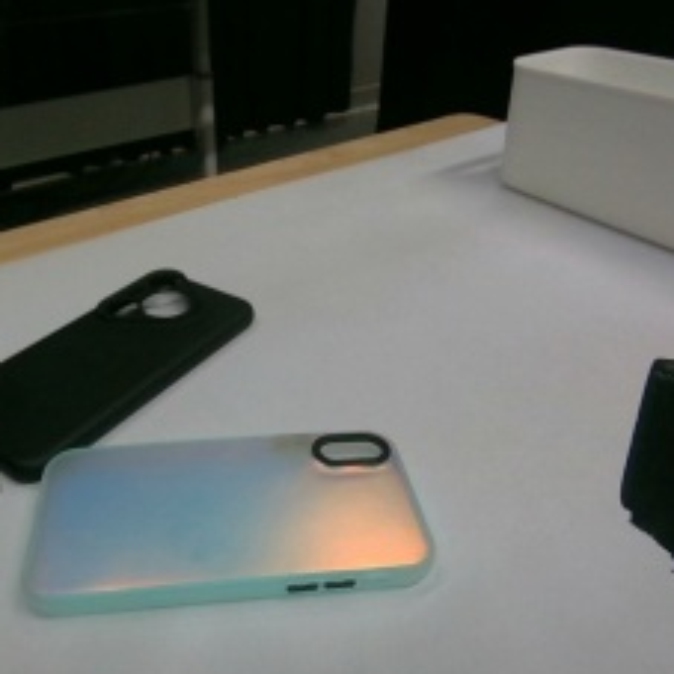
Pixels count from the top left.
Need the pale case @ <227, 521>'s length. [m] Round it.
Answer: 0.15 m
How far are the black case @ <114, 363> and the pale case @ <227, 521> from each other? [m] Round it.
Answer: 0.12 m
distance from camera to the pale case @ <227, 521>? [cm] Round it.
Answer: 24 cm
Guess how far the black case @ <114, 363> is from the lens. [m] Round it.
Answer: 0.32 m
